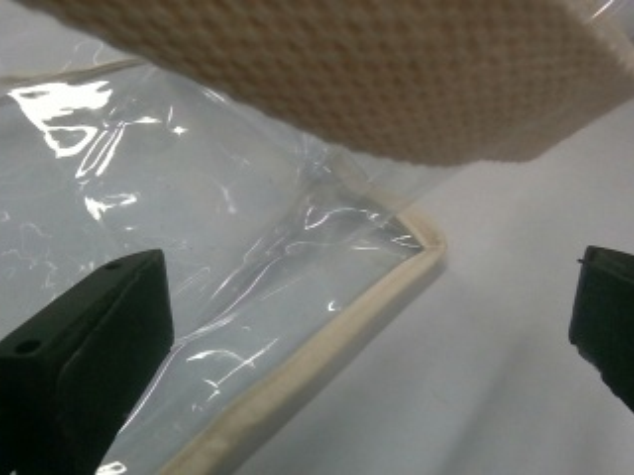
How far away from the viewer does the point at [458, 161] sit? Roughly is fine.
It's roughly 0.06 m from the lens.
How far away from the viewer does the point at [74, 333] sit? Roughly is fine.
It's roughly 0.06 m from the lens.
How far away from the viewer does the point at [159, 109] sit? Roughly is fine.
It's roughly 0.25 m from the lens.
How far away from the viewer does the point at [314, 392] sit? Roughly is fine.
It's roughly 0.14 m from the lens.
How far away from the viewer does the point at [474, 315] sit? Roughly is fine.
It's roughly 0.16 m from the lens.
